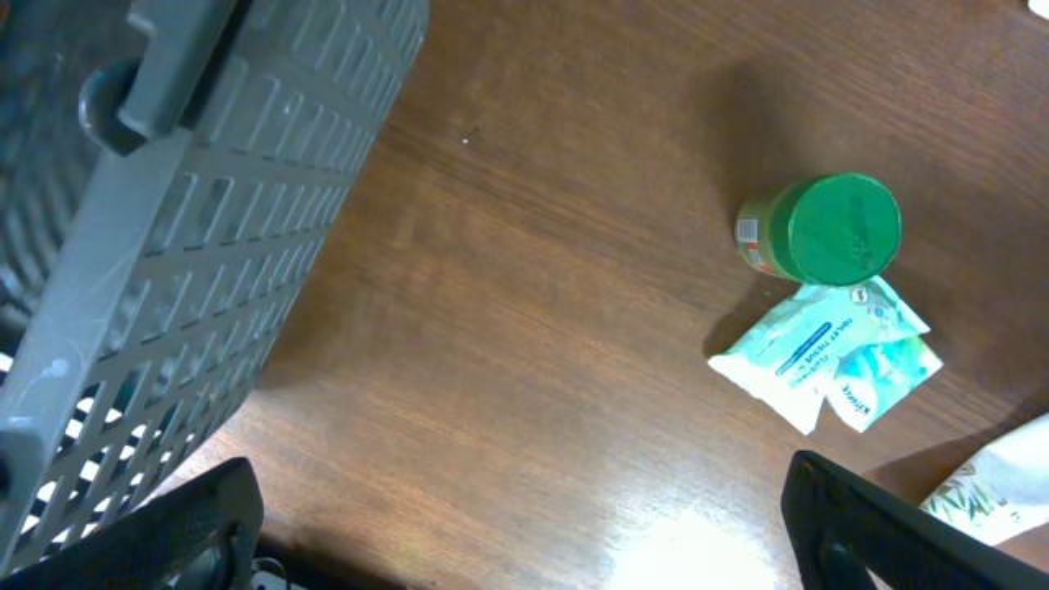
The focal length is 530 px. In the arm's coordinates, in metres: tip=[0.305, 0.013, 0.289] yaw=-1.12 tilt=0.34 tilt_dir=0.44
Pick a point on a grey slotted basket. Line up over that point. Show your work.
Grey slotted basket: pixel (208, 210)
Where the gripper would land: (524, 296)
Error right in the picture ≈ -0.108 m
Error up in the picture ≈ 0.052 m
Picture right, in the arm's axes = (cos(yaw), sin(yaw)) = (cos(-1.12), sin(-1.12)) = (0.436, -0.900)
Picture up, in the arm's axes = (-sin(yaw), cos(yaw)) = (0.900, 0.436)
Move = error right * picture right + error up * picture up = -0.108 * (0.436, -0.900) + 0.052 * (0.900, 0.436) = (0.000, 0.120) m
Goal = tip + move = (0.305, 0.013) + (0.000, 0.120) = (0.305, 0.133) m
Distance to move = sqrt(0.000^2 + 0.120^2) = 0.120 m
Lined up to begin with (within 0.02 m)? 0.120 >= 0.02, so no
